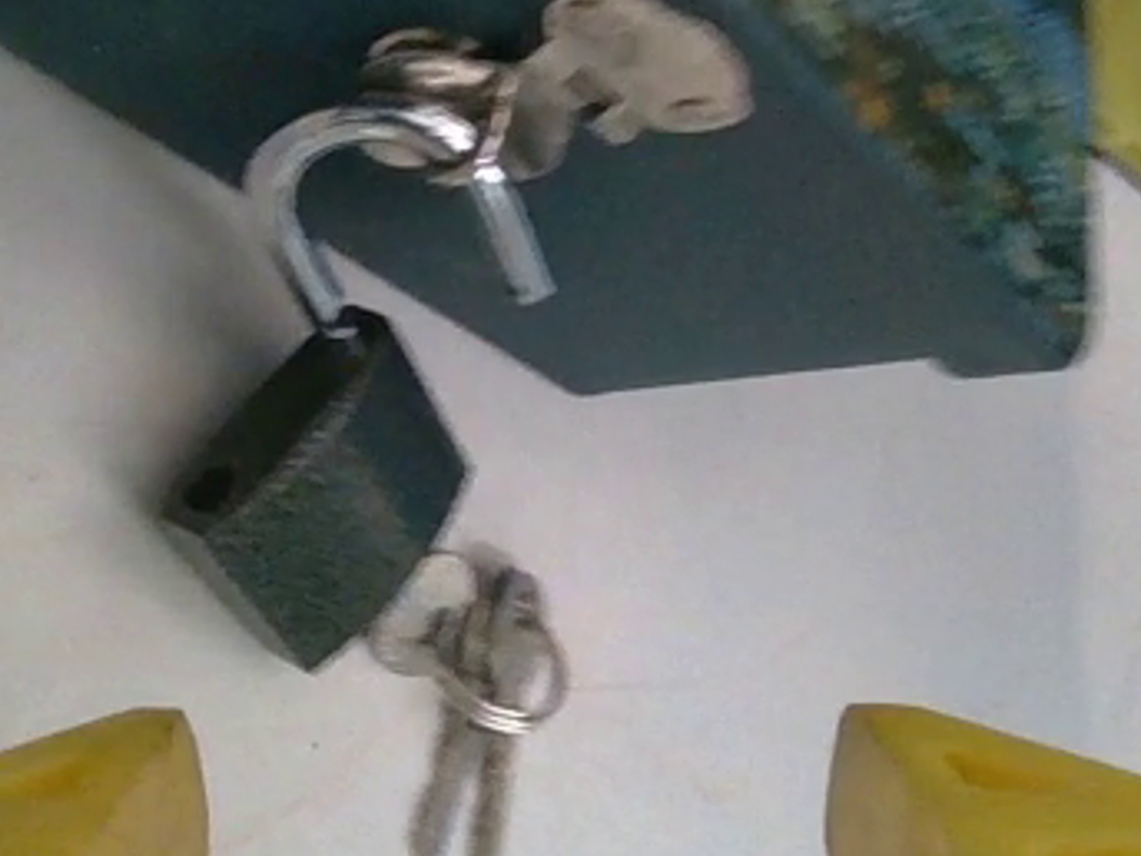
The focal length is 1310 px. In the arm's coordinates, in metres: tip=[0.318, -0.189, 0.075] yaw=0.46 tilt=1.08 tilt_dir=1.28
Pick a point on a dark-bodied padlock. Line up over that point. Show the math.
Dark-bodied padlock: pixel (320, 486)
Where the gripper would land: (51, 739)
Error right in the image ≈ 0.016 m
Error up in the image ≈ 0.025 m
Image right, in the arm's axes = (cos(yaw), sin(yaw)) = (cos(0.46), sin(0.46)) = (0.896, 0.444)
Image up, in the arm's axes = (-sin(yaw), cos(yaw)) = (-0.444, 0.896)
Move = error right × image right + error up × image up = 0.016 × (0.896, 0.444) + 0.025 × (-0.444, 0.896) = (0.003, 0.030) m
New position = tip + move = (0.318, -0.189) + (0.003, 0.030) = (0.321, -0.159) m
Distance to move = √(0.003² + 0.030²) = 0.030 m
Lined up before moving (within 0.02 m)? 0.030 ≥ 0.02, so no
